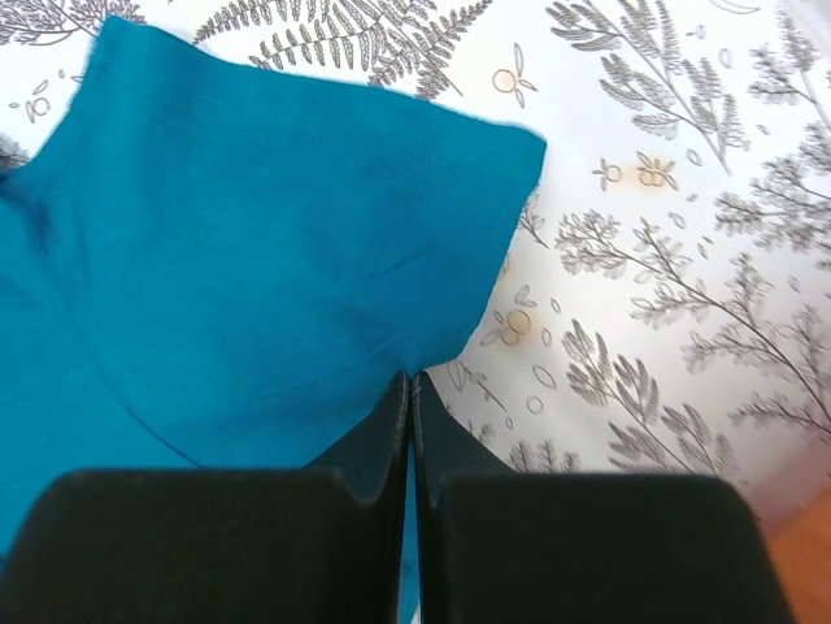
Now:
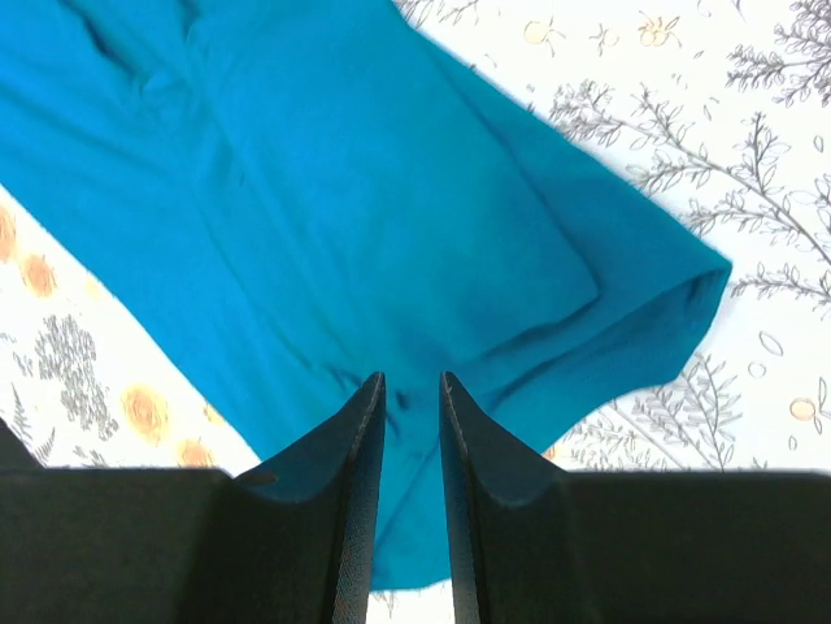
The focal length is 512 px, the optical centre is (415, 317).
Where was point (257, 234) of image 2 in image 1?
out of view
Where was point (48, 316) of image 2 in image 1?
out of view
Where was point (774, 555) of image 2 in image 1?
on the gripper
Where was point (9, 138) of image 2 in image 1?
out of view
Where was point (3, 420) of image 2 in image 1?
out of view
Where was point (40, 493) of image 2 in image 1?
on the gripper
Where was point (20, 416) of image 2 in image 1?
out of view
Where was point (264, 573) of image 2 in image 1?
on the gripper
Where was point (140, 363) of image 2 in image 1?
out of view
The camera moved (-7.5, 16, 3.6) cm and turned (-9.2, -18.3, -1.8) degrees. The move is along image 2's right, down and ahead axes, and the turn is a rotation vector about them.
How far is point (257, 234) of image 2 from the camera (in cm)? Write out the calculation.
Same point in image 1: out of view, so can't triangulate
Depth by eye ≈ 24.4 cm
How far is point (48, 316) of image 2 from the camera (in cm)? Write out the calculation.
Same point in image 1: out of view, so can't triangulate
Depth by eye ≈ 31.3 cm
